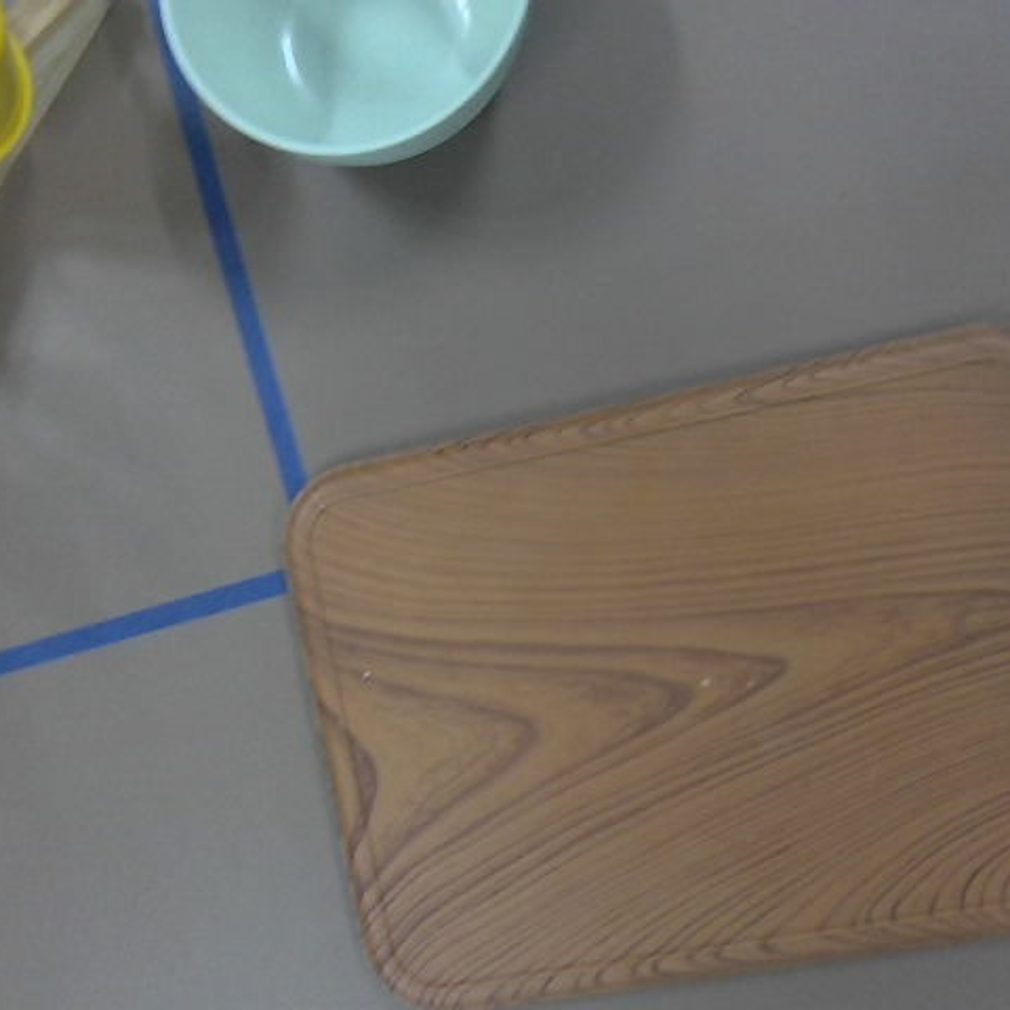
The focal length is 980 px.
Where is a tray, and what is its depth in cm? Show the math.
Position in the image: (745, 674)
Edges: (671, 396), (787, 963)
Apparent size = √((787 − 671)² + (963 − 396)²) = 579 px
Physical size ≈ 21.6 cm
Depth = focal length × physical size ÷ apparent size = 980 × 21.6 ÷ 579 = 36.6 cm
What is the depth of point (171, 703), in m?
0.403
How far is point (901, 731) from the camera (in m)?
0.359
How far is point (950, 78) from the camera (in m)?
0.366
